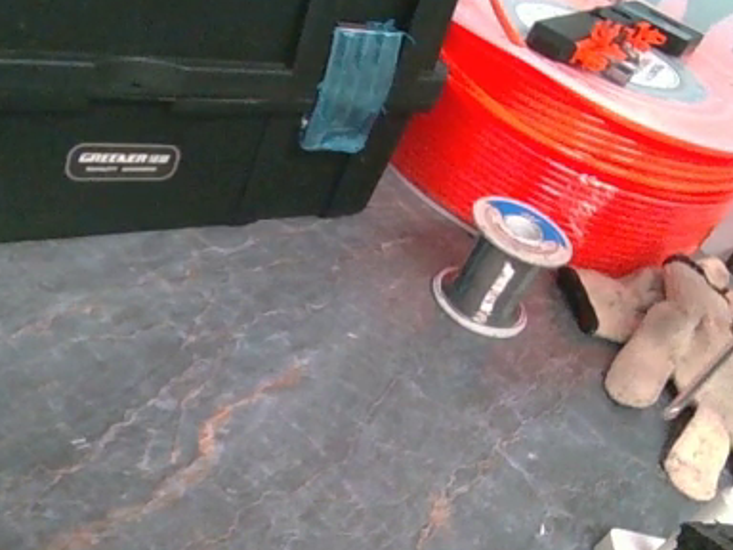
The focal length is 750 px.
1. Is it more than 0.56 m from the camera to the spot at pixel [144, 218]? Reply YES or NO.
NO
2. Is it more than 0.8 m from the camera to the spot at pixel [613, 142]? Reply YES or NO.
NO
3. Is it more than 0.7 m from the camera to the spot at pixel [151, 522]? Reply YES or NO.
NO
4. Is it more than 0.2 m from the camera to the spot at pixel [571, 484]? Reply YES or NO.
YES
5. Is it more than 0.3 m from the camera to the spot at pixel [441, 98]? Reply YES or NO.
YES
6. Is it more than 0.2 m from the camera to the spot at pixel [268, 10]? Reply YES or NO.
YES
